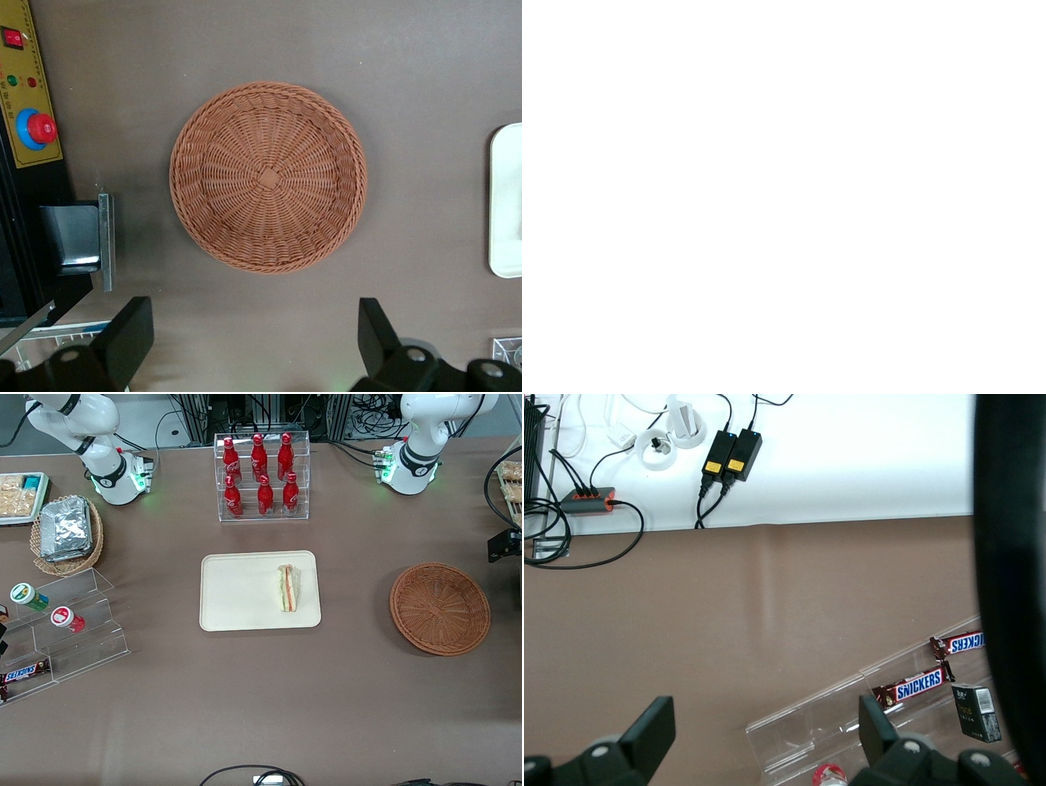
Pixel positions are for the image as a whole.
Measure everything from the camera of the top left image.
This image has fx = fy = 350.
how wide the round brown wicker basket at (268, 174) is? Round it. The true width of the round brown wicker basket at (268, 174) is 11 inches.
